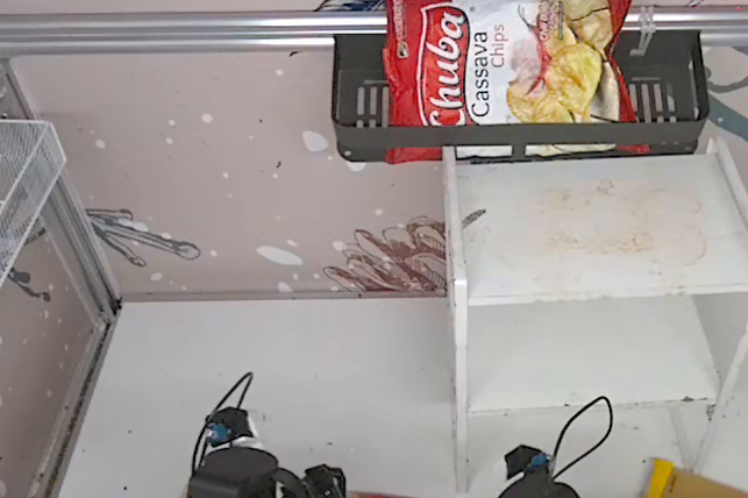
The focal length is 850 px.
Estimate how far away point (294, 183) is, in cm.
113.4
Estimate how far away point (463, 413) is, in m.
0.899
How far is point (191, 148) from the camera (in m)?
1.095
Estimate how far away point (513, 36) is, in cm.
87.9
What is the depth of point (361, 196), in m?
1.129
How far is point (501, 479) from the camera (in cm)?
103.1
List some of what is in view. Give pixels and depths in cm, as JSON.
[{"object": "white two-tier shelf", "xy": [578, 287], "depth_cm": 77.8}, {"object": "red cassava chips bag", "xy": [449, 55], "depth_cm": 88.1}]
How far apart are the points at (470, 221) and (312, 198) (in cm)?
36.2
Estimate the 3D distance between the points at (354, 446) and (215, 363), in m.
0.252
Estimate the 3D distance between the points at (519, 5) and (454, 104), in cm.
11.8
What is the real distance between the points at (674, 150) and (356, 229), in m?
0.468
